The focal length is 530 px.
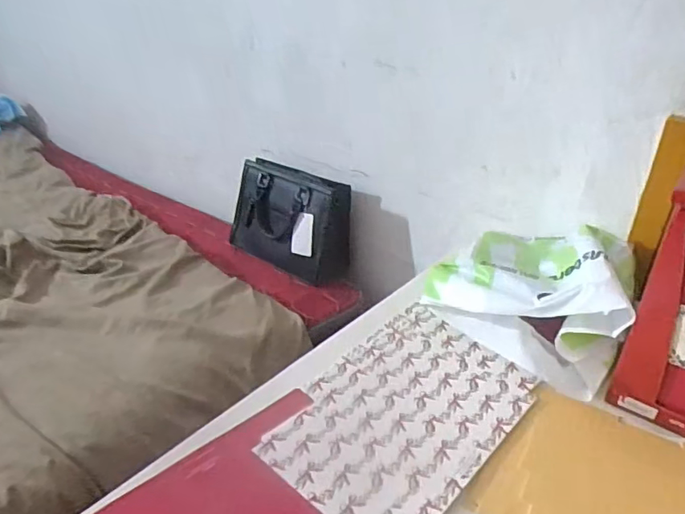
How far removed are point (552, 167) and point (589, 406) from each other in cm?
38.6

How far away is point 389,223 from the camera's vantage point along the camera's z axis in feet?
3.45

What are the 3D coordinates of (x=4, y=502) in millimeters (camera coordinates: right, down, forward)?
(-387, 281, 602)

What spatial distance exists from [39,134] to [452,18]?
156.4cm

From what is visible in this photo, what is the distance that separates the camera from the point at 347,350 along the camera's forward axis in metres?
0.65

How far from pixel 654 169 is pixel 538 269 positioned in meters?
0.20

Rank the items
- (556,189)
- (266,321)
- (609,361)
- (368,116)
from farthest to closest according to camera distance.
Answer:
(368,116) → (266,321) → (556,189) → (609,361)

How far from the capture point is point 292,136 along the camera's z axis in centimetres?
111.6

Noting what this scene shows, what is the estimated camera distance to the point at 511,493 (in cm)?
48.1

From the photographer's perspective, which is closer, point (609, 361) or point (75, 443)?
point (609, 361)

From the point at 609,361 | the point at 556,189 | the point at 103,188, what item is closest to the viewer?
the point at 609,361

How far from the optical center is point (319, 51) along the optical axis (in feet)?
3.31

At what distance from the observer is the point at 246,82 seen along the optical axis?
1151 mm

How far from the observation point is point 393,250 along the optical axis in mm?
1053

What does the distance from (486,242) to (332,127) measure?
431mm

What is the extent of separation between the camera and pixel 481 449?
51.9cm

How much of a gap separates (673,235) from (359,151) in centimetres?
65.3

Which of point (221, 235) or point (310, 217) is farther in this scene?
point (221, 235)

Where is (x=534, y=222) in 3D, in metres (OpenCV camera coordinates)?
(0.311, -0.055, 0.851)

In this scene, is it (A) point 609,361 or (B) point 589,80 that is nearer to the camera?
(A) point 609,361

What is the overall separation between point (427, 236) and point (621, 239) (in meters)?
0.35

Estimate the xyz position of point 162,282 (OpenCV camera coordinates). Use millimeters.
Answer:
(-331, 46, 965)

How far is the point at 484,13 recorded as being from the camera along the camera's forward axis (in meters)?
0.79
